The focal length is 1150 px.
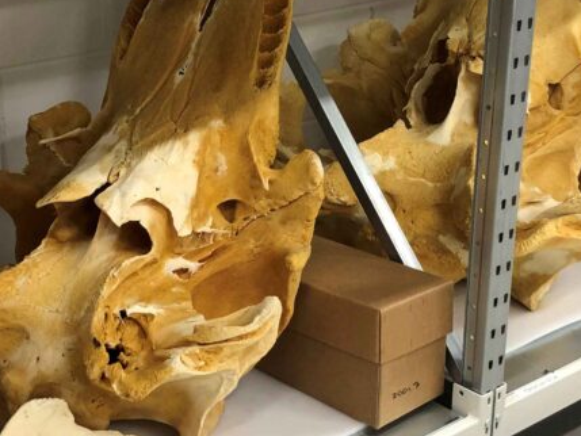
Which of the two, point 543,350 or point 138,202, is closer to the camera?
point 138,202

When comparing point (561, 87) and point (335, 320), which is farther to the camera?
point (561, 87)

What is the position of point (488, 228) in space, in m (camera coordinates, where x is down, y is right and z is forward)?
(0.01, 0.22, 1.32)

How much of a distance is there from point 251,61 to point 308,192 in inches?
6.3

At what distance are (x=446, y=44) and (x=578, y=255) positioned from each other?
333 mm

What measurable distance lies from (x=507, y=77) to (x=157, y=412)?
1.71ft

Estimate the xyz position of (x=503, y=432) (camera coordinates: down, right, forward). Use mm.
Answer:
(262, 259, 1414)

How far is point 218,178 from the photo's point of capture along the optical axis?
4.19 feet

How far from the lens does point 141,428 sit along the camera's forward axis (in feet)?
4.24

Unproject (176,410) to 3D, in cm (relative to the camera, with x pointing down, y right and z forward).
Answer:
(21, -12, 122)

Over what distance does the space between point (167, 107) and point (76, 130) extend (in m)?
0.12

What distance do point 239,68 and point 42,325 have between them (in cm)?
36

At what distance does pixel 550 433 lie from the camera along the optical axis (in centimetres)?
166

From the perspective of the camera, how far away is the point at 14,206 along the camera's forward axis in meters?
1.35

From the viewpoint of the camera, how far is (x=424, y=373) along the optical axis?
4.45 ft

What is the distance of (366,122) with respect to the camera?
1.69 m

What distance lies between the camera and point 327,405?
4.46 ft

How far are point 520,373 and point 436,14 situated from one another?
513 mm

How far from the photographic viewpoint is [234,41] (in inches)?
50.5

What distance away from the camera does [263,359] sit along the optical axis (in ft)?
4.70

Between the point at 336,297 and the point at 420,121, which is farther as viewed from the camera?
the point at 420,121
